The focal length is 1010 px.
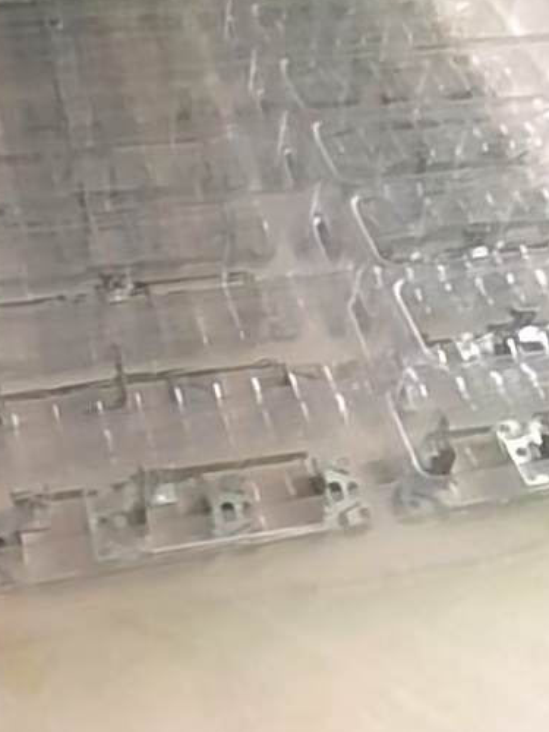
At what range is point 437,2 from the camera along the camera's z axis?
56.8cm

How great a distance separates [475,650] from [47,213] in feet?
0.880

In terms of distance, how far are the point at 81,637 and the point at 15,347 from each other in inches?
5.01

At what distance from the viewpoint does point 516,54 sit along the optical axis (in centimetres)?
51.8

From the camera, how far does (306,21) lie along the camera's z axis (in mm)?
554

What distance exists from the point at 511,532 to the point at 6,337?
0.705 ft

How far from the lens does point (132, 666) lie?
1.124 feet

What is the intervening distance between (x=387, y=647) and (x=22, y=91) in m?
0.340

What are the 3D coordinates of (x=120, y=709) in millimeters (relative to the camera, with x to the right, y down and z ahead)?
(-50, 113, 333)

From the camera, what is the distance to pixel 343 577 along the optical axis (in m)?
0.370

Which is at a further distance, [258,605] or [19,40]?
[19,40]

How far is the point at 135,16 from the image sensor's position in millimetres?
539

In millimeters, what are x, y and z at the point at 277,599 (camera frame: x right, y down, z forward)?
(1, 84, 363)

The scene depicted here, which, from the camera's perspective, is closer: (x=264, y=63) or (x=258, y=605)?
(x=258, y=605)

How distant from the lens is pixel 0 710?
32.9cm

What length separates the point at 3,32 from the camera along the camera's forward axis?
523 millimetres

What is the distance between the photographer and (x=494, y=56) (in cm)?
51.9

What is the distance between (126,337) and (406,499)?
0.127 m

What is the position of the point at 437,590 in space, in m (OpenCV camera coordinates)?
(0.060, 0.082, 0.370)

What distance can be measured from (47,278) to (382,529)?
180 millimetres
